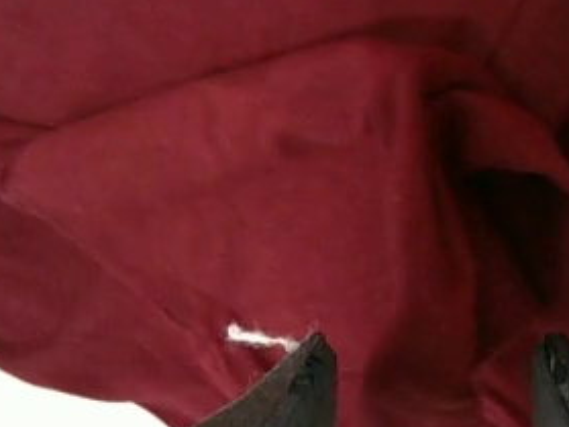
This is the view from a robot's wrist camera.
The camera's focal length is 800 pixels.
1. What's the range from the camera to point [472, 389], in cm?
Looks like 16.8 cm.
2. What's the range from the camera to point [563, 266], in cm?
Looks like 15.7 cm.
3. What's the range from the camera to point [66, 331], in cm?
Looks like 31.7 cm.
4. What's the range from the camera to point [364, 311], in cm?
Looks like 19.9 cm.
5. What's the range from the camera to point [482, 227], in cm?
Looks like 16.7 cm.
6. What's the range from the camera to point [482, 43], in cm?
Looks like 16.0 cm.
